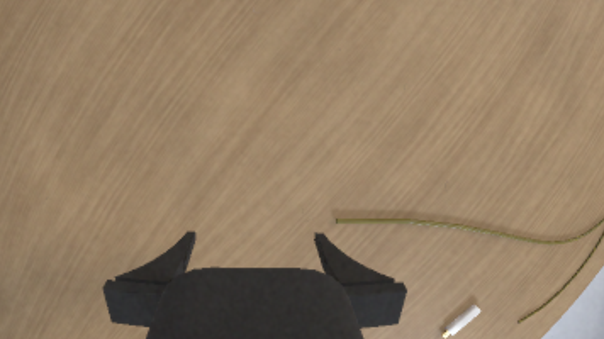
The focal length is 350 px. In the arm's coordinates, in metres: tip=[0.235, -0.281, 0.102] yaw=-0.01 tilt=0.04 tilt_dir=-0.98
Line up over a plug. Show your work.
Plug: pixel (462, 321)
Spot straight below the gripper: (253, 190)
Offset right in the picture ≈ 0.182 m
Offset up in the picture ≈ -0.130 m
Picture right, in the arm's axes = (cos(yaw), sin(yaw)) = (cos(-0.01), sin(-0.01)) = (1.000, -0.010)
Picture up, in the arm's axes = (-sin(yaw), cos(yaw)) = (0.010, 1.000)
Move = offset right · picture right + offset up · picture up = 0.182 · (1.000, -0.010) + (-0.130) · (0.010, 1.000) = (0.181, -0.132) m
Goal = tip + move = (0.235, -0.281) + (0.181, -0.132) = (0.416, -0.413) m
Distance to move = √(0.181² + (-0.132)²) = 0.224 m
Lined up to begin with (within 0.02 m)? 0.224 ≥ 0.02, so no
